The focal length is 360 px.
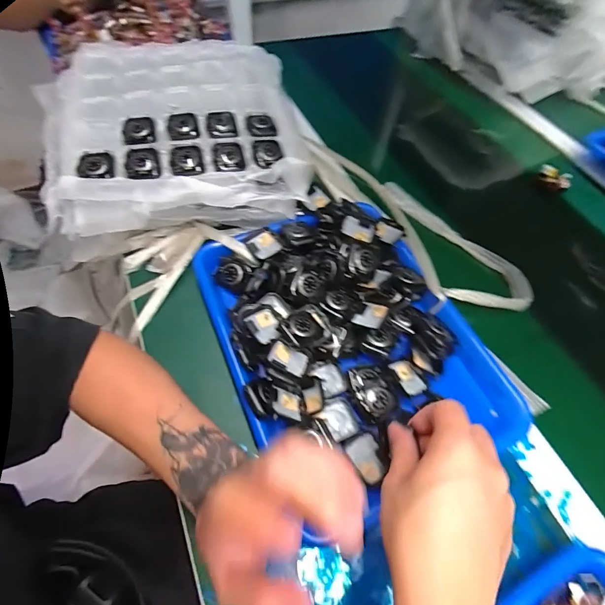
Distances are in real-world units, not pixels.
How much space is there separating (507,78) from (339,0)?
1.093 meters

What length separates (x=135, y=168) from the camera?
41.2 cm

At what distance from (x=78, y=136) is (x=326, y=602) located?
1.790 feet

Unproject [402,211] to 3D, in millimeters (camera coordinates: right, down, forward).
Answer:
(146, -133, 531)

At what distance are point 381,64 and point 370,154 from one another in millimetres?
220

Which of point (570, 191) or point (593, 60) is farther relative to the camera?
point (593, 60)

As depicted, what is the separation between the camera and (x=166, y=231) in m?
0.461

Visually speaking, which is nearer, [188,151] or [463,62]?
[188,151]

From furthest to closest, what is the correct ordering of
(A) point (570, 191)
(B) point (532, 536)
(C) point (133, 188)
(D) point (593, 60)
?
(D) point (593, 60), (A) point (570, 191), (C) point (133, 188), (B) point (532, 536)

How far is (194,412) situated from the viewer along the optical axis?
311 millimetres

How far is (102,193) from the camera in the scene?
0.384m

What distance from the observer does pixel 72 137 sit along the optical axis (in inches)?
17.33

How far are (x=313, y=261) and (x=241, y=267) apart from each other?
3.38 inches

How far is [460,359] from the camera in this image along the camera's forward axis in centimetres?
38.7

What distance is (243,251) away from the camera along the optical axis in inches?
17.09

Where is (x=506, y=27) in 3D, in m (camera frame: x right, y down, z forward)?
(0.367, -0.495, 0.652)

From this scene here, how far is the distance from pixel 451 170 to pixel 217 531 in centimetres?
95.1

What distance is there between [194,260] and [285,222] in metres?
0.123

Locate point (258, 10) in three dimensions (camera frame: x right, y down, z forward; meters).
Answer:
(-0.170, -1.143, 1.415)

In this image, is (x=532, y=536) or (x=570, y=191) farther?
(x=570, y=191)

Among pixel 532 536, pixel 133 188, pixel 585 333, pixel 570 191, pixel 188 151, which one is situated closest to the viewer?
pixel 532 536

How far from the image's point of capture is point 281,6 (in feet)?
4.613

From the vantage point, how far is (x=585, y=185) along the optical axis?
0.579 metres
